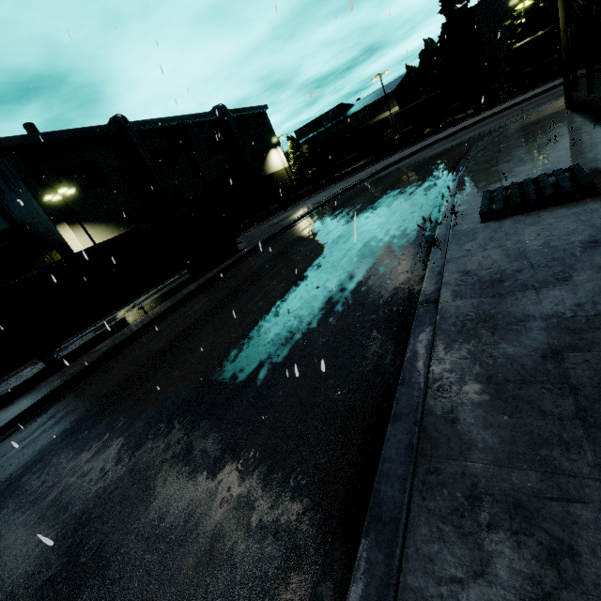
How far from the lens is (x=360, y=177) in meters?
29.5

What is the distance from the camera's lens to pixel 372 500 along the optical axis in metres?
2.62

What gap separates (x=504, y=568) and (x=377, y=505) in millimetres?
915

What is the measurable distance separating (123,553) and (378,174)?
29.0 m

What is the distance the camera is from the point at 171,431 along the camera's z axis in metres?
5.38

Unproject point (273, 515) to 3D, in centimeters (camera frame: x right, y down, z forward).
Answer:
(-28, 228, 320)

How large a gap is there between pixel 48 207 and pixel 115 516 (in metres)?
33.8

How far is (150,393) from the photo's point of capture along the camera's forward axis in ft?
23.3

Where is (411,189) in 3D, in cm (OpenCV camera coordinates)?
(561, -561, 1514)

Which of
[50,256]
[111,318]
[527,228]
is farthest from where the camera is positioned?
[50,256]

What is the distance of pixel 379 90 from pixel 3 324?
207 feet

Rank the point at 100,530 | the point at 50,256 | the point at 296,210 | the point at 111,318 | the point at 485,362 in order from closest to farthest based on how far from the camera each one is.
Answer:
the point at 485,362, the point at 100,530, the point at 111,318, the point at 296,210, the point at 50,256

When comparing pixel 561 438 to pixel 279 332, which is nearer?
pixel 561 438

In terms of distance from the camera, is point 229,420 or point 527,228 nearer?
point 229,420

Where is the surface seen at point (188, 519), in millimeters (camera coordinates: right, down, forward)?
(-1344, 2627, 3600)

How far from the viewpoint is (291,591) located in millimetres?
2543

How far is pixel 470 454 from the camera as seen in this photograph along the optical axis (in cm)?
263

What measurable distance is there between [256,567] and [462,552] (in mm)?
1859

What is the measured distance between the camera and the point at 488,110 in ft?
115

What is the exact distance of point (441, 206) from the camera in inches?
401

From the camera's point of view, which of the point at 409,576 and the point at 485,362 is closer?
the point at 409,576

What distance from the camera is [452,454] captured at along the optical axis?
2703mm

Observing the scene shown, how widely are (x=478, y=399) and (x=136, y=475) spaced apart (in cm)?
500
